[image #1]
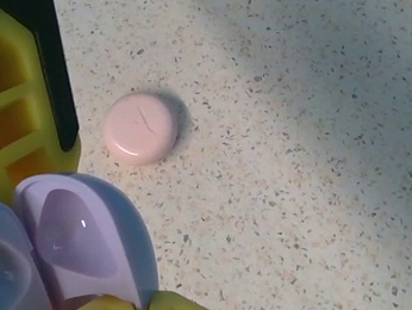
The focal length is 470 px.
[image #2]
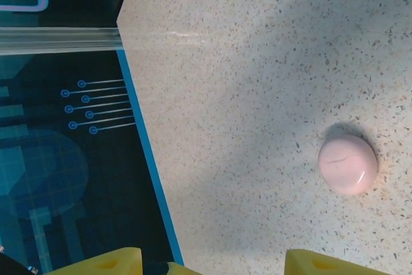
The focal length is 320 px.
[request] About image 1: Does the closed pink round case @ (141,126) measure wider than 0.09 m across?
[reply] Nope.
